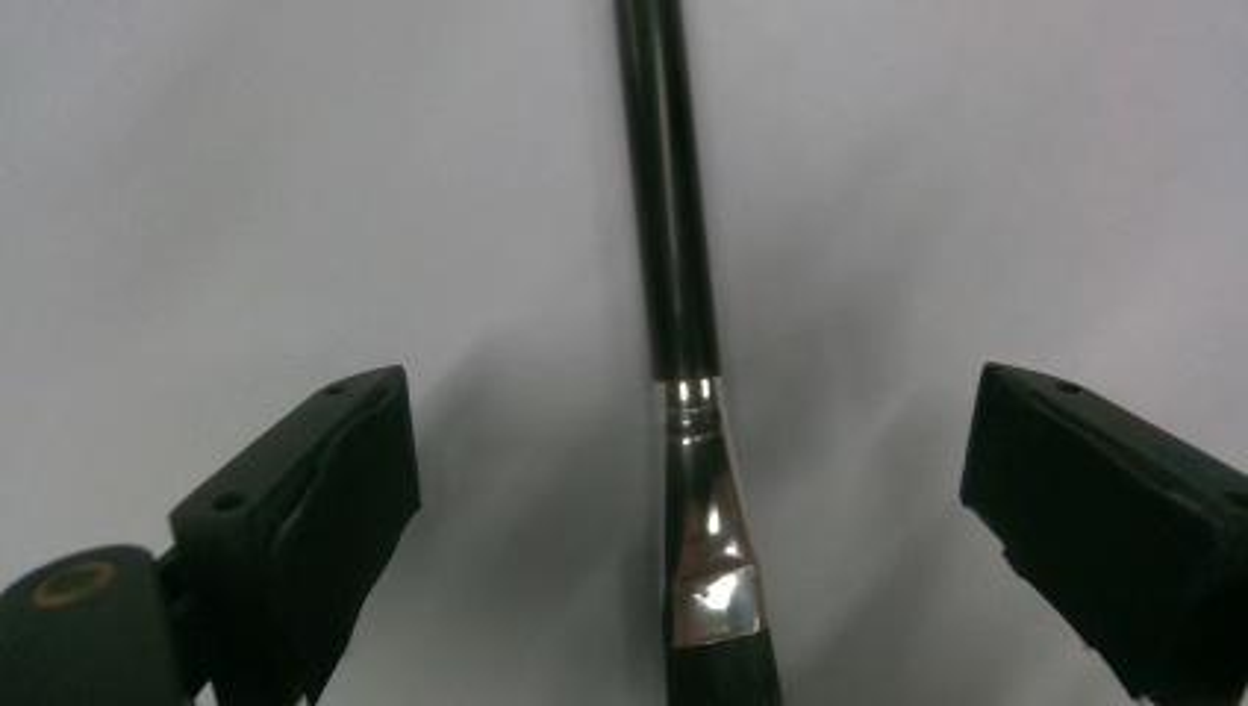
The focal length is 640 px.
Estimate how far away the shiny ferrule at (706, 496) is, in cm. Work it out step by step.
Physical size ≈ 4.4 cm
Edge pixels: (697, 379), (718, 640)
Apparent size = sqrt((718 - 697)^2 + (640 - 379)^2) = 262 px
Depth = focal length * physical size / apparent size = 640 * 4.4 / 262 = 10.7 cm
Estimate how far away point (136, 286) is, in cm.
11.2
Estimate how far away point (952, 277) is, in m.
0.118
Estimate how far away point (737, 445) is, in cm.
11.7
